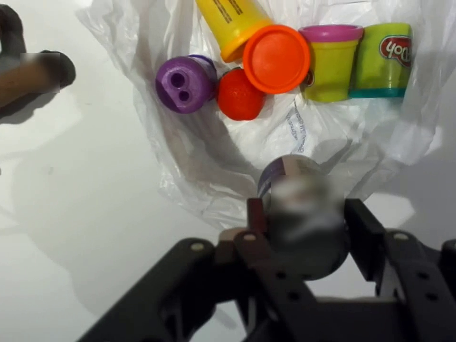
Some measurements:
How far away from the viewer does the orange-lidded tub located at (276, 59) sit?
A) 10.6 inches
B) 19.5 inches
A
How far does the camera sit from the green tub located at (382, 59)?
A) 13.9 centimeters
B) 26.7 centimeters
B
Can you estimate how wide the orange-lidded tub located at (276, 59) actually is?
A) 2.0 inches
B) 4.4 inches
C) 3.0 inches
A
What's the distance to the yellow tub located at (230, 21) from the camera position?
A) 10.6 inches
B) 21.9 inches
A
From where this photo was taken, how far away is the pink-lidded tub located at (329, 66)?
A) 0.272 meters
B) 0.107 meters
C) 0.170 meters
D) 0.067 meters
A
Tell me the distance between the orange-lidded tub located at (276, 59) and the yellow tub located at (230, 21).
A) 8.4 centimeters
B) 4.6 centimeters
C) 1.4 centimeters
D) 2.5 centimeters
B
